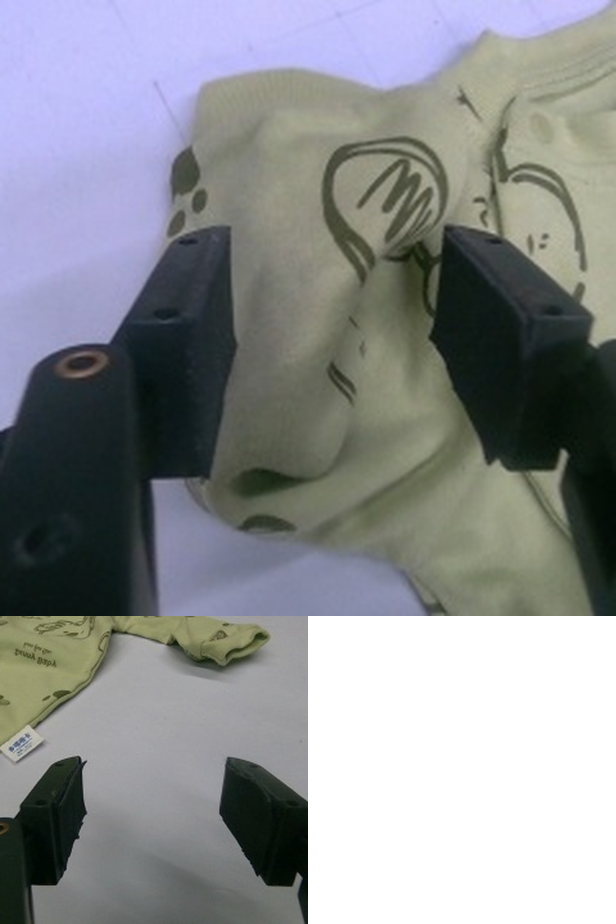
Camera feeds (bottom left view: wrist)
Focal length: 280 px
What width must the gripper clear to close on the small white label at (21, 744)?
2.7 centimetres
